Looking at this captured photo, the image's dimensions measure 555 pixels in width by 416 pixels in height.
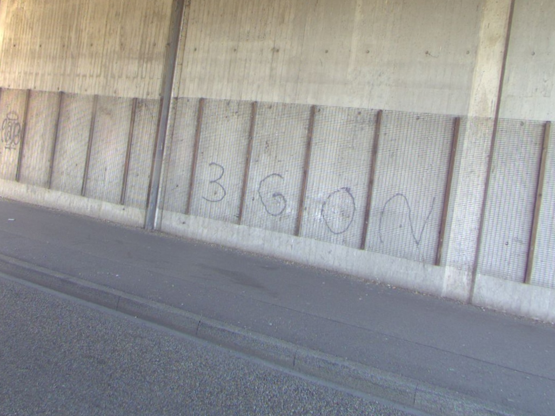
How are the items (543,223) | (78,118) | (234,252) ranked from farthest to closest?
(78,118)
(234,252)
(543,223)

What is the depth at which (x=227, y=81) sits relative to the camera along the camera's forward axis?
915cm

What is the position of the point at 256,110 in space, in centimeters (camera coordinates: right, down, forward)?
(-37, -157, 884)

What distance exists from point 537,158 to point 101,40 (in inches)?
316

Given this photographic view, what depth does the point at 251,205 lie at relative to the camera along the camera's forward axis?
351 inches

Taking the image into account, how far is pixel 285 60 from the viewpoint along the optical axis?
28.5ft

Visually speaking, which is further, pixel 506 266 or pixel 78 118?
pixel 78 118

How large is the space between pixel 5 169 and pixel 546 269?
10659 mm

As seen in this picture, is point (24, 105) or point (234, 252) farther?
point (24, 105)

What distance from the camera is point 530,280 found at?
7.19 m

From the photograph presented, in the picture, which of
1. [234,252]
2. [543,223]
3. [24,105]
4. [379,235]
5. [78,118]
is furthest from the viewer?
[24,105]

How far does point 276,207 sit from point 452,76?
3.18 meters

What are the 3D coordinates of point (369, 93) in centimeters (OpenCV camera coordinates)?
(135, -165, 808)

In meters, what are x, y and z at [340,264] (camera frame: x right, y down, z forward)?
(0.92, 0.82, 8.26)

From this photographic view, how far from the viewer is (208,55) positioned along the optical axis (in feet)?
30.4

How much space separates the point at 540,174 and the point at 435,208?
52.5 inches

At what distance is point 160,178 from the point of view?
9763mm

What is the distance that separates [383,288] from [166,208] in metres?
4.11

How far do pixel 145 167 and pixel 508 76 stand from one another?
6152 millimetres

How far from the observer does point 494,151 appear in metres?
7.41

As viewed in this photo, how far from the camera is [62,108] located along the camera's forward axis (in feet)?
35.6

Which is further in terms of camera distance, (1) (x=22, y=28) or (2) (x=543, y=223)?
(1) (x=22, y=28)

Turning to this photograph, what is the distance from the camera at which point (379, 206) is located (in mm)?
8021
